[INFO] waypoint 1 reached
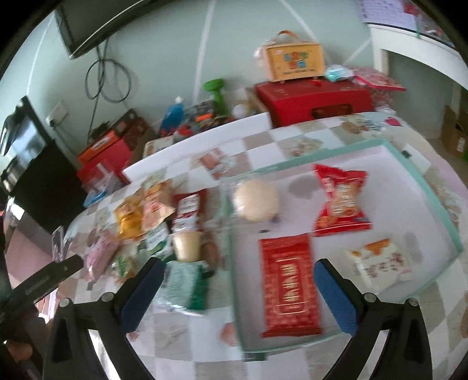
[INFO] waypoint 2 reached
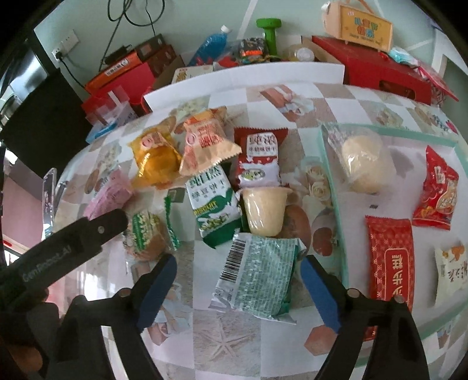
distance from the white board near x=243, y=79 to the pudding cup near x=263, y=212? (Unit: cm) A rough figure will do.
27 cm

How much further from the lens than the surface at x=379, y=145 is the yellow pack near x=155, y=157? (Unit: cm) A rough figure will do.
5 cm

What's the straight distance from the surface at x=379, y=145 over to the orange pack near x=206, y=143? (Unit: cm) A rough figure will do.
17 cm

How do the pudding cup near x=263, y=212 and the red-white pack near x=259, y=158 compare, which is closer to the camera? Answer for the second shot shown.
the pudding cup

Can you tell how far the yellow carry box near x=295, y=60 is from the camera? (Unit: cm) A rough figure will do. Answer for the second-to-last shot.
41 cm

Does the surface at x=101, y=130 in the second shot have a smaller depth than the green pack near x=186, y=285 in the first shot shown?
nope

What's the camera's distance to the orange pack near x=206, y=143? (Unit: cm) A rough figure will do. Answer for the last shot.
17 cm

